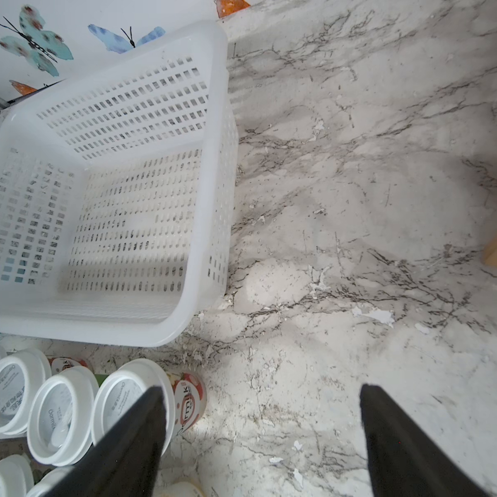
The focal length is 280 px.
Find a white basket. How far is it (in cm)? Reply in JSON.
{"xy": [92, 251], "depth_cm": 38.2}
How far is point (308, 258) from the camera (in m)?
0.264
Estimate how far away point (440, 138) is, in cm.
24.4
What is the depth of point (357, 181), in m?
0.264
